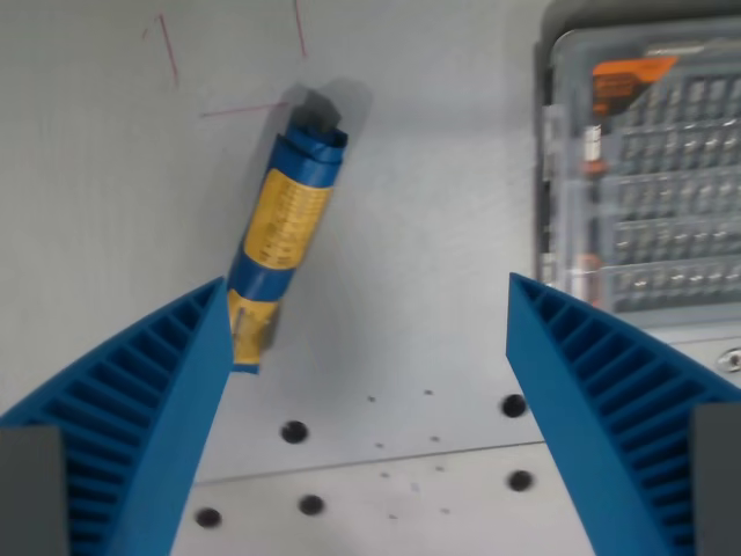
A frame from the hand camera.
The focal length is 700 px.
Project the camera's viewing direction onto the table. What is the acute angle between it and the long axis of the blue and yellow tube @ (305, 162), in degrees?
24
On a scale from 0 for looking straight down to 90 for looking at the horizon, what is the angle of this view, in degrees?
26
